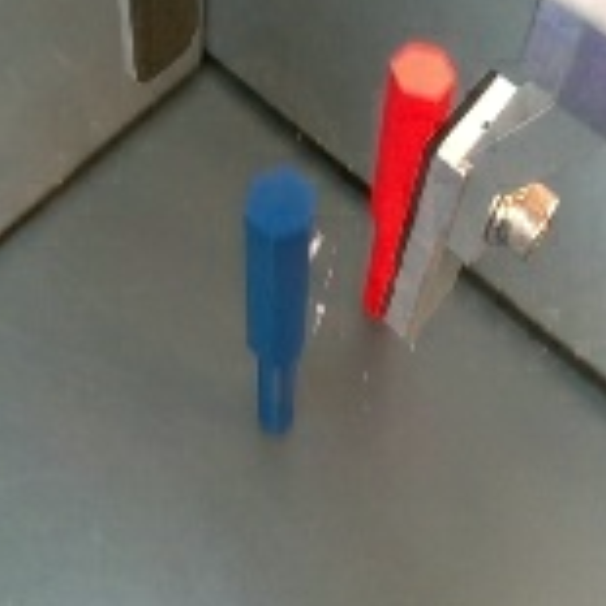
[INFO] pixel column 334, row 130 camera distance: 32.9 cm
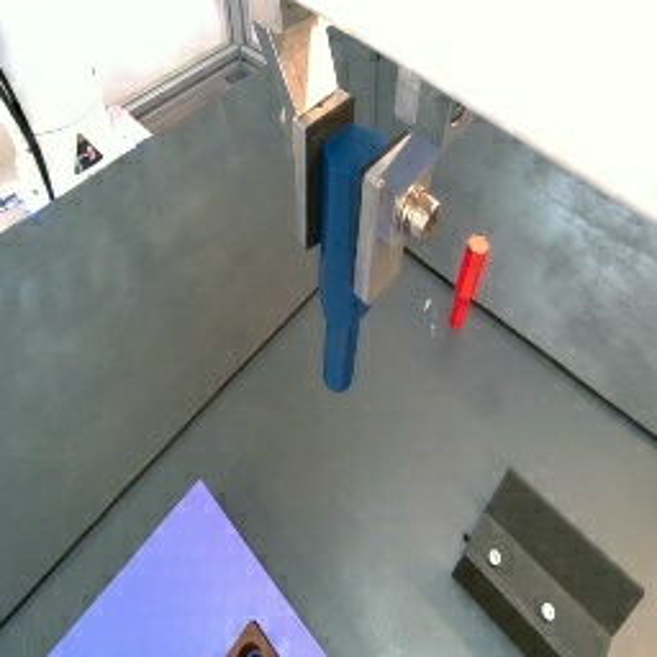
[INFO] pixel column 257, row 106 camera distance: 47.7 cm
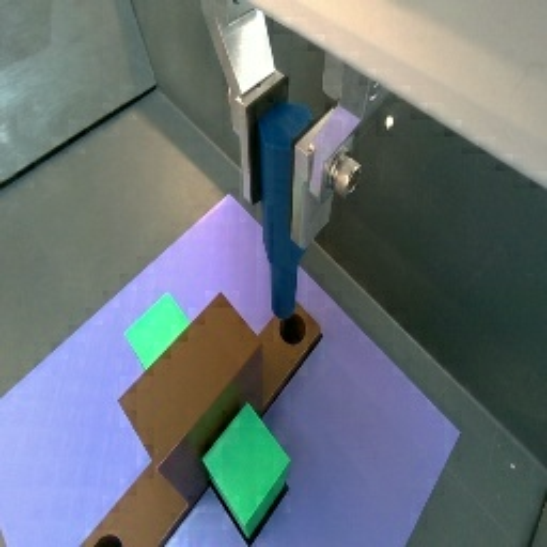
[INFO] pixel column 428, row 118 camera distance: 23.5 cm
